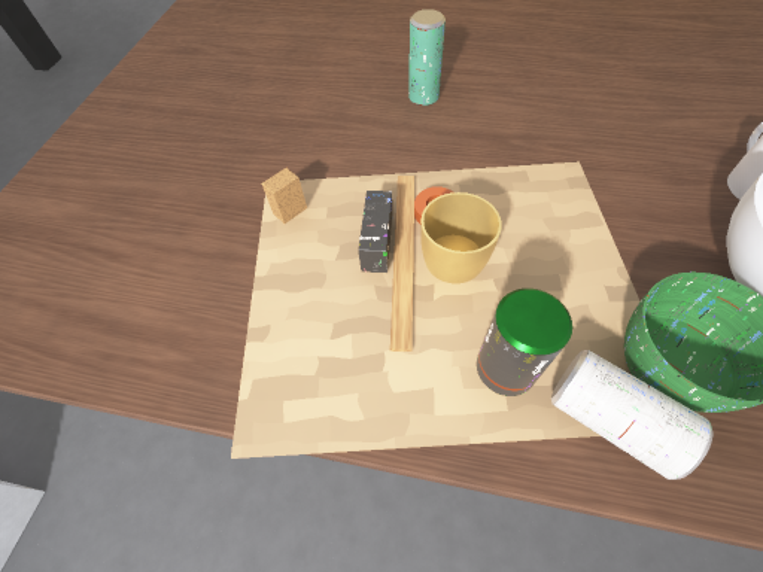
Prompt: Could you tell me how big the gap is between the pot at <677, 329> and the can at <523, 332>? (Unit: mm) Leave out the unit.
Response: 86

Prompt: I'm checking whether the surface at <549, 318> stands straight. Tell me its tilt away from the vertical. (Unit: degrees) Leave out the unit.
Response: 90

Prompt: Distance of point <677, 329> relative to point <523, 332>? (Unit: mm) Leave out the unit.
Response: 249

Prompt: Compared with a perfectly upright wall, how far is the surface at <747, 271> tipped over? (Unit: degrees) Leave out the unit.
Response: 17

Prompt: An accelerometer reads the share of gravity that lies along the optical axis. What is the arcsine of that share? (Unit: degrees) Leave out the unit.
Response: 58

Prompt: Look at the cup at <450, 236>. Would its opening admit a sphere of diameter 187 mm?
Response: No.

